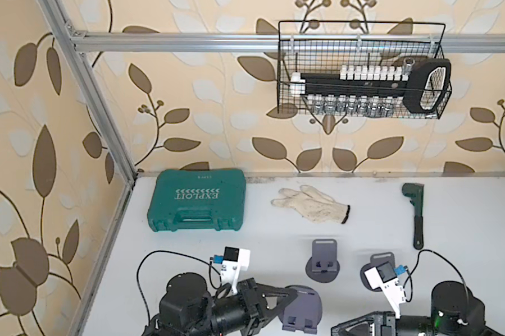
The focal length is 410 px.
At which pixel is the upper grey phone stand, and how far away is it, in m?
(386, 259), 0.957 m
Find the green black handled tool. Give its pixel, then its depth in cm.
(416, 191), 116.7 cm
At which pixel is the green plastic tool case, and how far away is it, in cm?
(199, 199), 110.3 cm
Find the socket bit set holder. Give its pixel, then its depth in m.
(419, 86), 0.838 m
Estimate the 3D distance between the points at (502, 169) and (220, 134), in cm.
84.5
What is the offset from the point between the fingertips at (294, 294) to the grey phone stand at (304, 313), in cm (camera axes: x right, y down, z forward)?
1.7, 2.8, -1.8
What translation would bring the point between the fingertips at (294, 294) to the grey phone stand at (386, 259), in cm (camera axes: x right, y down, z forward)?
20.8, -3.5, 23.8
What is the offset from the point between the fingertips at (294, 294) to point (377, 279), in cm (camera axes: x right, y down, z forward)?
13.6, -3.3, -4.3
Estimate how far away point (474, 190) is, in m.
1.196
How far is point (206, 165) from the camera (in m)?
1.238
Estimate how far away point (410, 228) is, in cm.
111.2
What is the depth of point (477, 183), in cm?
122.2
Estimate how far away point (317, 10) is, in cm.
89.3
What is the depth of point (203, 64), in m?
0.989
